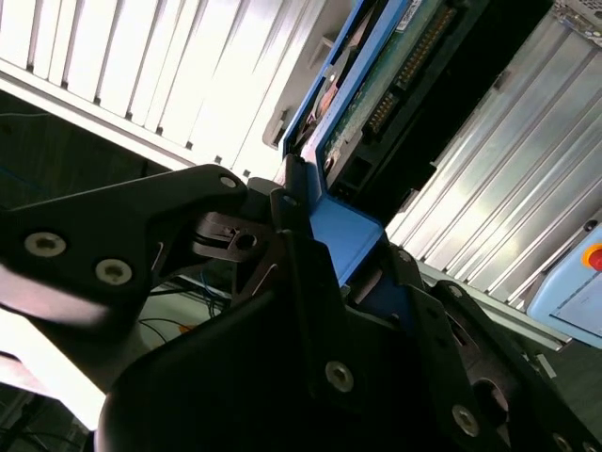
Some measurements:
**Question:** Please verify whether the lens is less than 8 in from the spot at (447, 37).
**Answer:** Yes.

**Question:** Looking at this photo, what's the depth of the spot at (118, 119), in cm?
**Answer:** Depth: 45.8 cm.

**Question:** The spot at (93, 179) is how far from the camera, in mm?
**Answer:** 1420 mm or so.

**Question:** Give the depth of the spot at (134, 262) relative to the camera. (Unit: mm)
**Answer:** About 72 mm from the camera.

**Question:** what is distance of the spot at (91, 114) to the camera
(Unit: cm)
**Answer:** That's 46.3 cm.

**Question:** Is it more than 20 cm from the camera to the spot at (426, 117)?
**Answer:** No.

